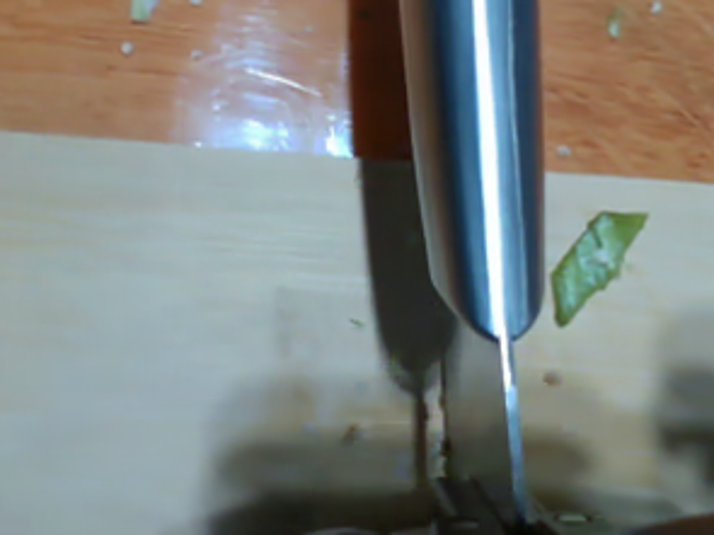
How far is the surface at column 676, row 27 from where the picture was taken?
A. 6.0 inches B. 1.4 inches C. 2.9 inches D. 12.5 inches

D

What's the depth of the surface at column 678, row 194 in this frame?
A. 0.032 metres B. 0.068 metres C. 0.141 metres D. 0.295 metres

D

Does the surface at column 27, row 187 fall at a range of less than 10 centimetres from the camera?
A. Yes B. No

B

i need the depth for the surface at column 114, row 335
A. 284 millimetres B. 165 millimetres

A

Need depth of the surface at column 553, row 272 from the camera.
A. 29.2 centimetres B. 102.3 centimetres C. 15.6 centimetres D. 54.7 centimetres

A

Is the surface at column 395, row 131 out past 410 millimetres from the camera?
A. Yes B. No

B

